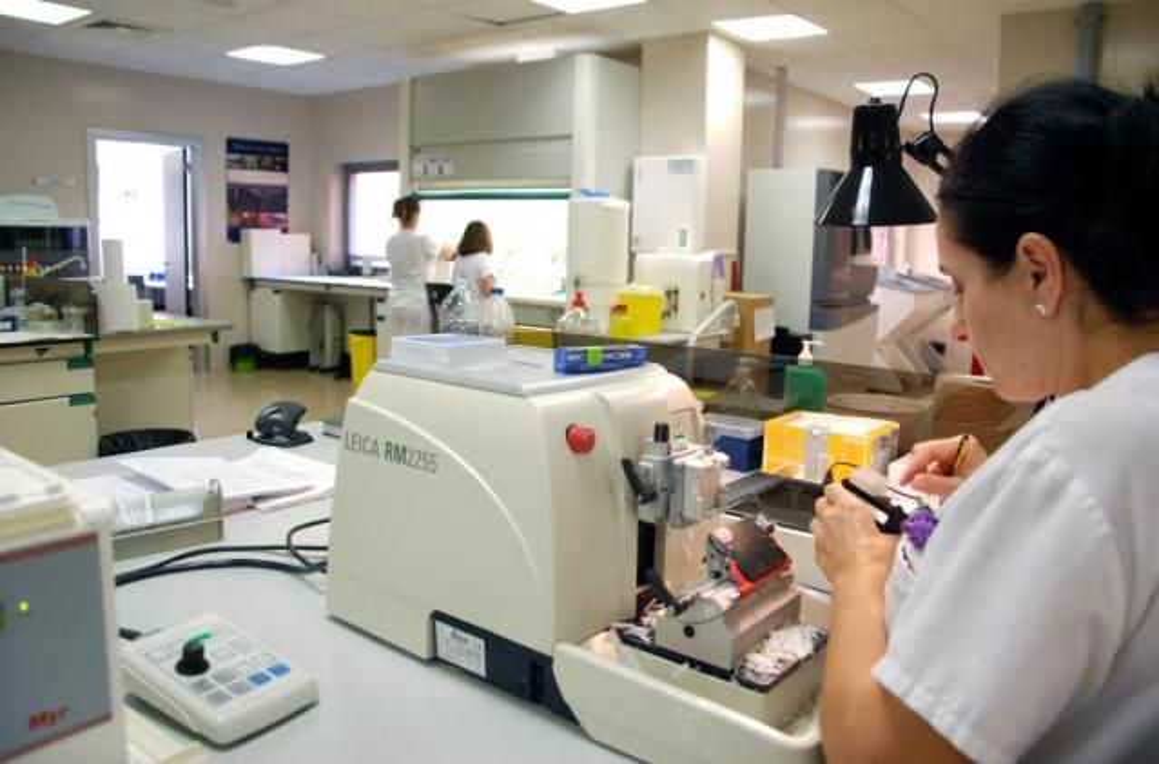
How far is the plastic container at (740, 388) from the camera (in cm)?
214.1
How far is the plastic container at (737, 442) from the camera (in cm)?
196.9
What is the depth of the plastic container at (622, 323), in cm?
429.3
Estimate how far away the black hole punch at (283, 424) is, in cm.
229.9
